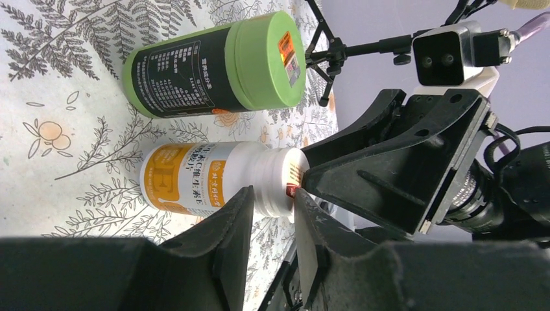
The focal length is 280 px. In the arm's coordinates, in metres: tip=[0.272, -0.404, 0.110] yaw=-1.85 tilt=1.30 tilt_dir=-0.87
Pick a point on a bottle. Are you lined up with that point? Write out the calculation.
Bottle: at (195, 174)
Where the gripper would land if lowered straight down: (272, 193)
Offset right in the picture ≈ -0.008 m
Offset up in the picture ≈ 0.009 m
Picture right, in the arm's axes = (cos(yaw), sin(yaw)) = (cos(-1.85), sin(-1.85)) = (-0.276, -0.961)
Picture up, in the arm's axes = (-sin(yaw), cos(yaw)) = (0.961, -0.276)
Move = offset right * picture right + offset up * picture up = -0.008 * (-0.276, -0.961) + 0.009 * (0.961, -0.276) = (0.011, 0.005) m
Target = tip + move = (0.272, -0.404) + (0.011, 0.005) = (0.283, -0.399) m
Length of the move = sqrt(0.011^2 + 0.005^2) = 0.012 m
Lined up (within 0.02 m)? 0.012 < 0.02, so yes
